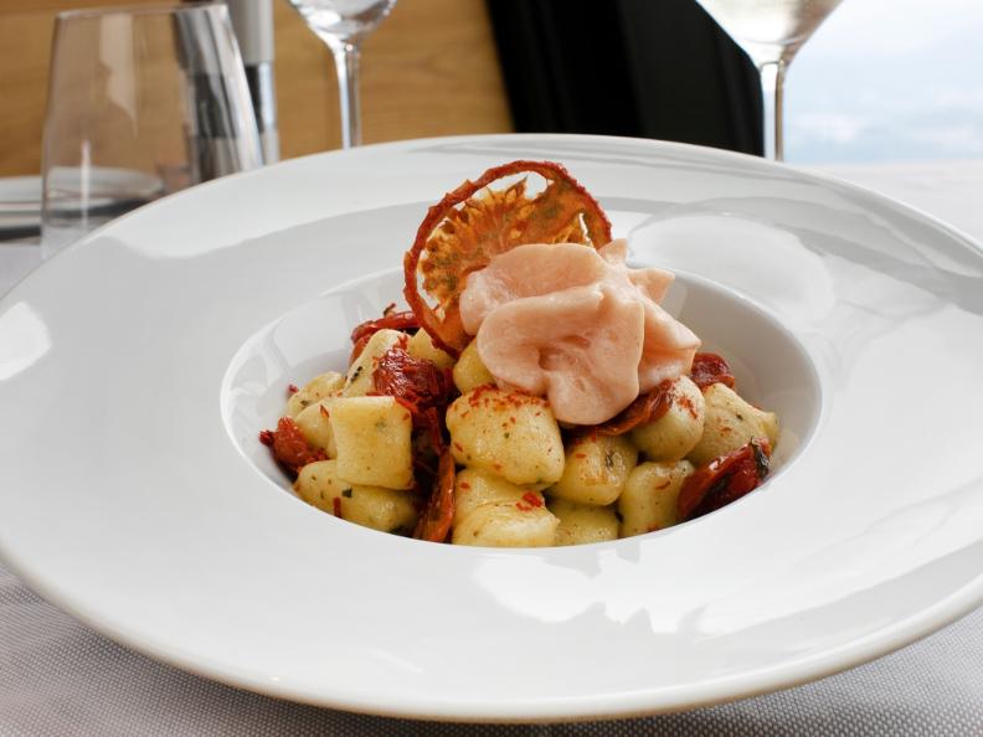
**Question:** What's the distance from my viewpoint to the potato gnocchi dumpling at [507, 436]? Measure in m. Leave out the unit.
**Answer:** 0.393

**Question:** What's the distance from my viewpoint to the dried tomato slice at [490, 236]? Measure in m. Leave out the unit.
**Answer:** 0.432

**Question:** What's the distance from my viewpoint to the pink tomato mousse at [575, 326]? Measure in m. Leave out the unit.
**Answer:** 0.408

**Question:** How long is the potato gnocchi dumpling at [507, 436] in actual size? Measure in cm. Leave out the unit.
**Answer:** 2.7

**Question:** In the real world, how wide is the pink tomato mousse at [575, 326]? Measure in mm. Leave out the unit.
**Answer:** 52

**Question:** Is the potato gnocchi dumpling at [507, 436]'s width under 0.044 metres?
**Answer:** yes

